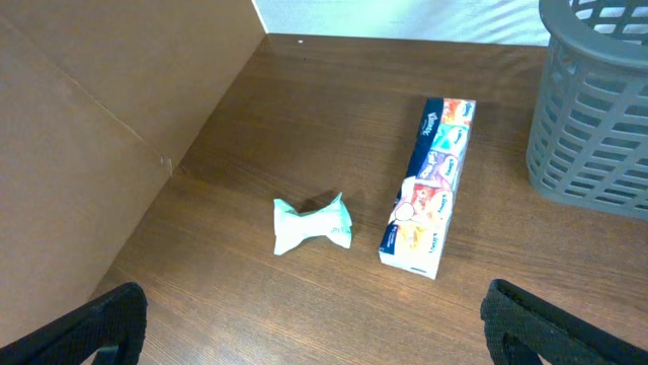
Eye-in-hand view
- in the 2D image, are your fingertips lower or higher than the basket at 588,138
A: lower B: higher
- A
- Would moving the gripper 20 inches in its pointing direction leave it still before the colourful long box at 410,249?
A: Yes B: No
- B
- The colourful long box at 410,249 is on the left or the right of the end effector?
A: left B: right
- B
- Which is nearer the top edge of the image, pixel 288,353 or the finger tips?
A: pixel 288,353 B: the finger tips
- B
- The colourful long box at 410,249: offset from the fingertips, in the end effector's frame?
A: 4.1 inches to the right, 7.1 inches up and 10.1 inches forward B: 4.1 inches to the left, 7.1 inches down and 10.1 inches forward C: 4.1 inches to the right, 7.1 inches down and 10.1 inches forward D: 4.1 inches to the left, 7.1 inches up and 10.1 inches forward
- C
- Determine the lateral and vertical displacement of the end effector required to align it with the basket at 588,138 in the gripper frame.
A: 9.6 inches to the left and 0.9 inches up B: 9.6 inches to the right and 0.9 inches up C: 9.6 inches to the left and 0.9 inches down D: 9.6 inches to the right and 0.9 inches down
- D
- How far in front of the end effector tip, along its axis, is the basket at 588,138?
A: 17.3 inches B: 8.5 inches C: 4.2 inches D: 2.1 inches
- B
